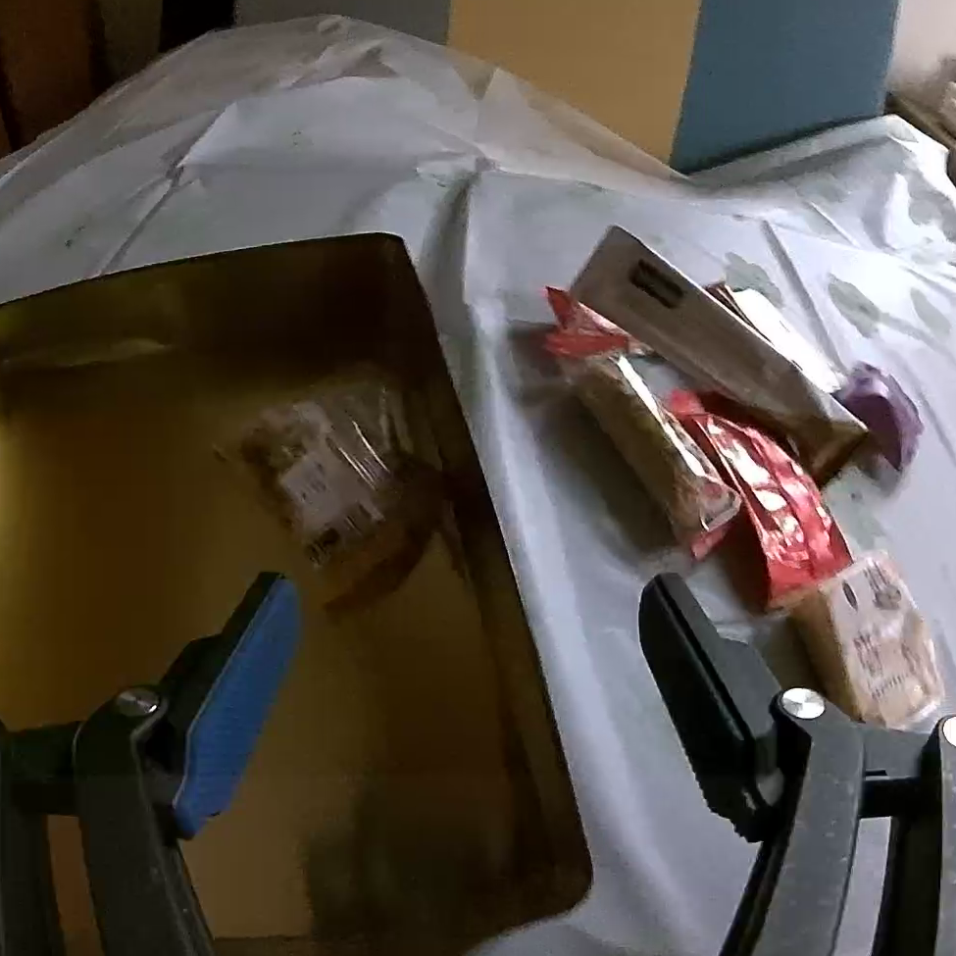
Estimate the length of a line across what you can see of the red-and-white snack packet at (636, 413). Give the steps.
Physical size ≈ 2.7 cm
Endpoints: (607, 434), (658, 399)
Size in pixels = √((658 - 607)² + (434 - 399)²) = 62 px
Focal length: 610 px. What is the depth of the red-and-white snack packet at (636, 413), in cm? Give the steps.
Distance from the camera = focal length × physical size / size in pixels = 610 × 2.7 / 62 = 26.6 cm
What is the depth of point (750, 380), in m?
0.273
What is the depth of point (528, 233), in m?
0.376
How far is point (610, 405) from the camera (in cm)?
25.9
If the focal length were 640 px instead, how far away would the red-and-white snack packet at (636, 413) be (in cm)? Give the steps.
Distance from the camera = focal length × physical size / size in pixels = 640 × 2.7 / 62 = 27.9 cm
